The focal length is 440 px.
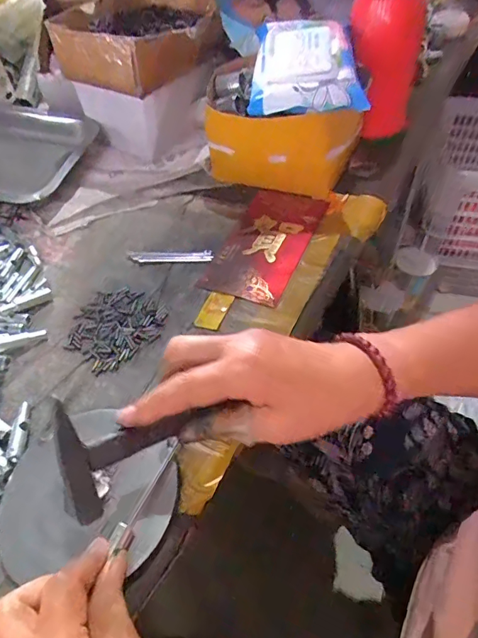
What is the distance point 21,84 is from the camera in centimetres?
67.7

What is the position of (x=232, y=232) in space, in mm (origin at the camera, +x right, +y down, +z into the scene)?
(-7, -96, 488)

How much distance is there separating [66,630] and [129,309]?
0.268m

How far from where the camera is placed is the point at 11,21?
0.630 m

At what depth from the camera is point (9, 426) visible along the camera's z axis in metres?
0.356

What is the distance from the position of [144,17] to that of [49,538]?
58.9 centimetres

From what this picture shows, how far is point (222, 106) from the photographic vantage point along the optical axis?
516mm

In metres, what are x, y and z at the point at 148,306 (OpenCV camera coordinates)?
(-0.089, -0.013, 0.428)

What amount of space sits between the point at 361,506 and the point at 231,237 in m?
0.324

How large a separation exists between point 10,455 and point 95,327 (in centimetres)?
13.3

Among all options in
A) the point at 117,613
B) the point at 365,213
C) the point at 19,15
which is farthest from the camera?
the point at 19,15

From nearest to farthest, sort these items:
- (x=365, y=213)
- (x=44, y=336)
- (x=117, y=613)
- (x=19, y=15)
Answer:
1. (x=117, y=613)
2. (x=44, y=336)
3. (x=365, y=213)
4. (x=19, y=15)

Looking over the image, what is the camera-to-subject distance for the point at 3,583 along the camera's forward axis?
287mm

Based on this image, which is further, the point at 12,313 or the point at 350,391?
the point at 12,313

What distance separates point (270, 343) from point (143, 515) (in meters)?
0.149

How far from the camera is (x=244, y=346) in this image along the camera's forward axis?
27.5 centimetres

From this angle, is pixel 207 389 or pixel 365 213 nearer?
pixel 207 389

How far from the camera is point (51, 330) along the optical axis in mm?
425

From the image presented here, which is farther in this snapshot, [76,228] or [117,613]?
[76,228]

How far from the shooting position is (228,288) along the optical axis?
1.424ft

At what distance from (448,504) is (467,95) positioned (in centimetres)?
122.4

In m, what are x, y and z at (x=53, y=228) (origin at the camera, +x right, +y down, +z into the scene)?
(-0.220, -0.108, 0.519)

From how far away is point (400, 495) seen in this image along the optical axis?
44.5cm
